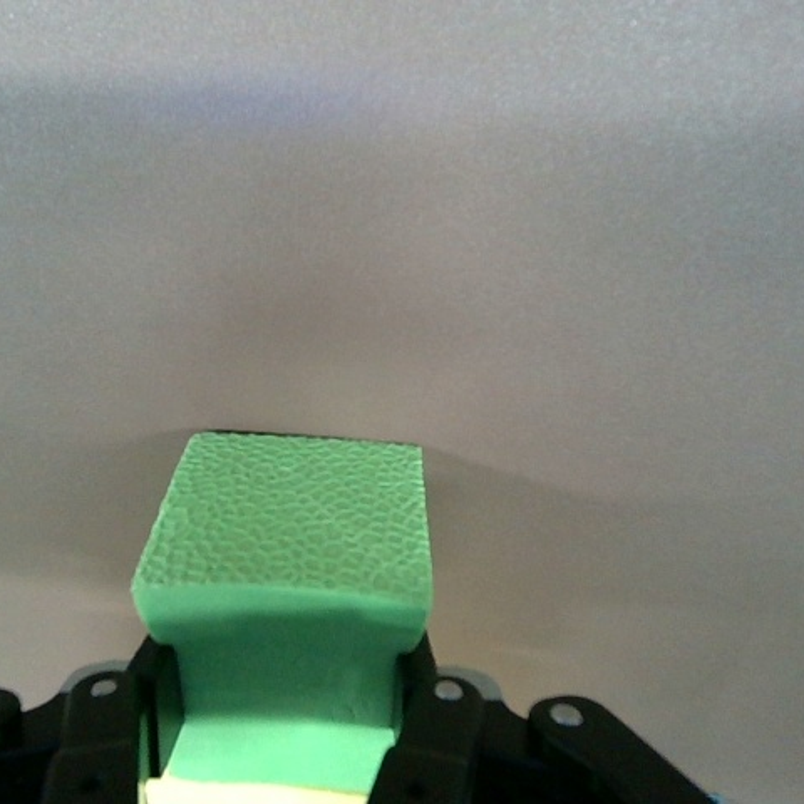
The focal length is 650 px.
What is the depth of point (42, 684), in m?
0.241
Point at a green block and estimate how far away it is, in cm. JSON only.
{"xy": [285, 573], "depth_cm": 13.0}
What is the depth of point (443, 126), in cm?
13.7
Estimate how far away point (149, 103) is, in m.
0.141
